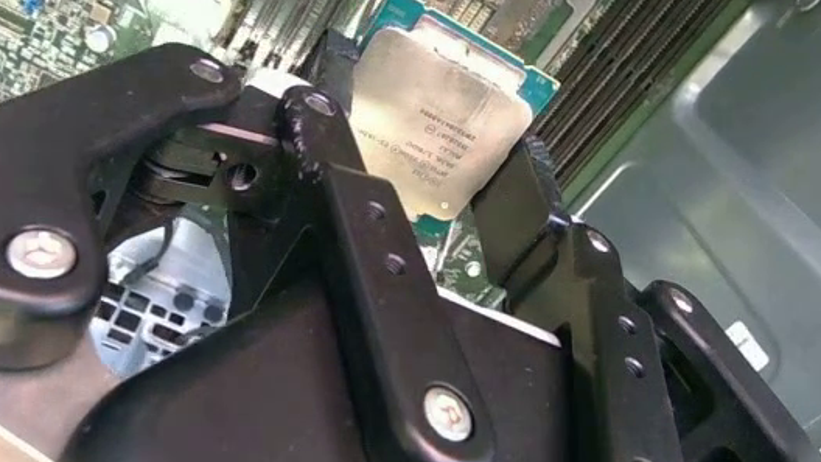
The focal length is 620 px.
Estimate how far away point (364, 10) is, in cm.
23.9
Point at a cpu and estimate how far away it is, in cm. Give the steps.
Pixel: (437, 112)
Edges: (353, 74), (500, 163)
Apparent size = √((500 − 353)² + (163 − 74)²) = 172 px
Real size ≈ 4.2 cm
Distance from the camera = focal length × real size / apparent size = 620 × 4.2 / 172 = 15.1 cm
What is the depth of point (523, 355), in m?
0.09
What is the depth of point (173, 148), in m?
0.10
